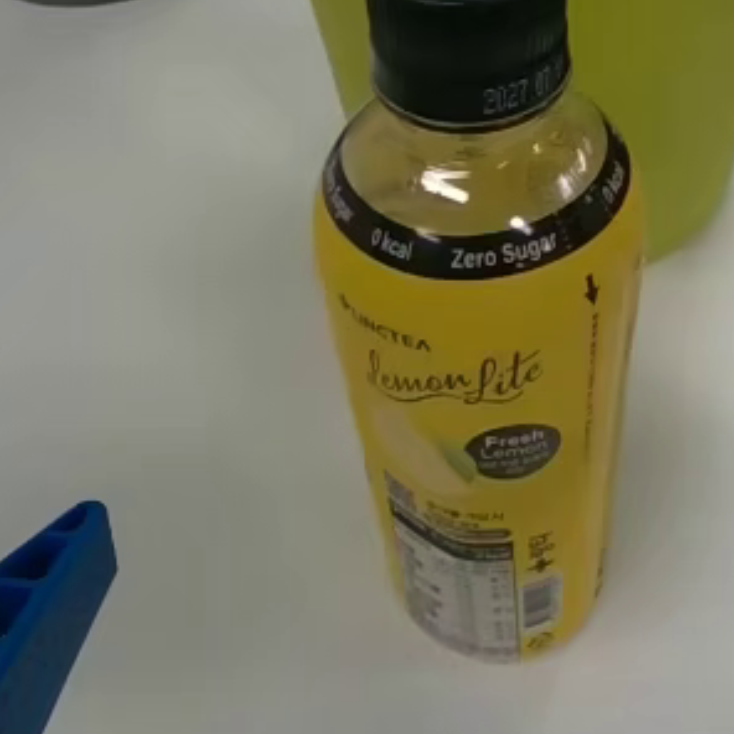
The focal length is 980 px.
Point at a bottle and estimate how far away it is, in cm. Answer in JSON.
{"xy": [482, 256], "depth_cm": 15.7}
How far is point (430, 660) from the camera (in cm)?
27.2
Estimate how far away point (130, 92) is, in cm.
46.3
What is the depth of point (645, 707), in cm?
26.2
